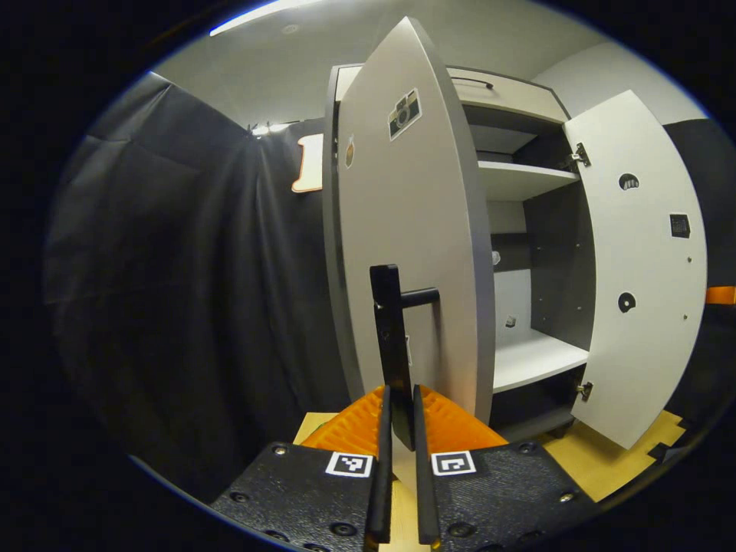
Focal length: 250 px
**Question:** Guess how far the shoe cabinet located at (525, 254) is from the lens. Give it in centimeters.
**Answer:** approximately 59.0 cm

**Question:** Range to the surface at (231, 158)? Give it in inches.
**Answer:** approximately 29.3 in

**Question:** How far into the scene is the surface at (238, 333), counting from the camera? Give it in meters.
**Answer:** approximately 0.745 m

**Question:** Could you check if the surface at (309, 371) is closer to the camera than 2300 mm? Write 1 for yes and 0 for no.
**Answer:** 1

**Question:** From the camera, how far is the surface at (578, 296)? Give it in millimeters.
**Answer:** approximately 381 mm

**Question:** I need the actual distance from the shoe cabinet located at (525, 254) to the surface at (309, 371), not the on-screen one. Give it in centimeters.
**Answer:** approximately 93.5 cm

